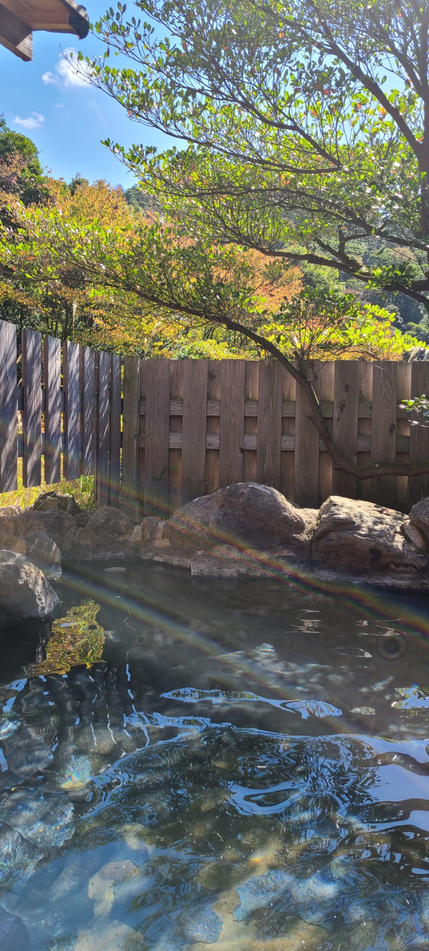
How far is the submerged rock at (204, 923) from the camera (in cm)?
156.3
